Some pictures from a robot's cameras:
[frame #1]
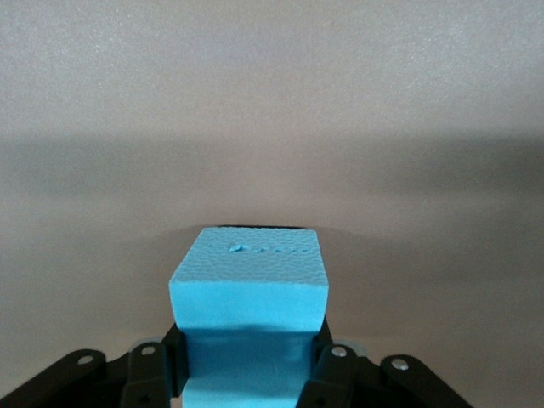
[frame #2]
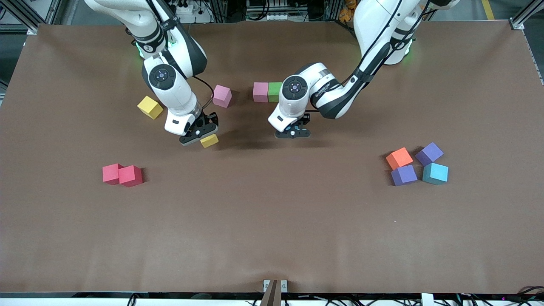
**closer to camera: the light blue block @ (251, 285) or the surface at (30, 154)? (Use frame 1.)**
the light blue block @ (251, 285)

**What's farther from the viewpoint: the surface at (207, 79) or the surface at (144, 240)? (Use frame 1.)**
the surface at (144, 240)

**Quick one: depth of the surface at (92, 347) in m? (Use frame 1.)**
0.209 meters

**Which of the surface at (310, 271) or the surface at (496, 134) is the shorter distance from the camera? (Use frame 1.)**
the surface at (310, 271)

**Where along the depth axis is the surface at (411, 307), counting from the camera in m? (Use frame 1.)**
0.195 meters

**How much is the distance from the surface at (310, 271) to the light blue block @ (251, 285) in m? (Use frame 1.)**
0.025 meters

